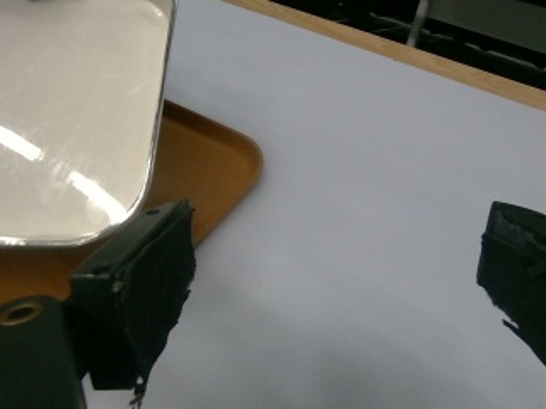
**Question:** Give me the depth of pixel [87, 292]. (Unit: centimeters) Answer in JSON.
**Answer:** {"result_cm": 6.5}

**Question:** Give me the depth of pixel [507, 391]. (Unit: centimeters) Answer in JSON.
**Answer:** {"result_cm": 17.3}

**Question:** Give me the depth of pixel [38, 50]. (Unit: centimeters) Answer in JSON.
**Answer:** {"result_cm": 19.1}

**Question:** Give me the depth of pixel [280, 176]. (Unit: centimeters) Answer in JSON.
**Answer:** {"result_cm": 26.8}

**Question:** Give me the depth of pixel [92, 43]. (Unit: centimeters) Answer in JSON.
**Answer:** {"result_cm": 19.4}

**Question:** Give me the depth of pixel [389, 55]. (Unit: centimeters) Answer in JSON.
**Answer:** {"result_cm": 45.5}

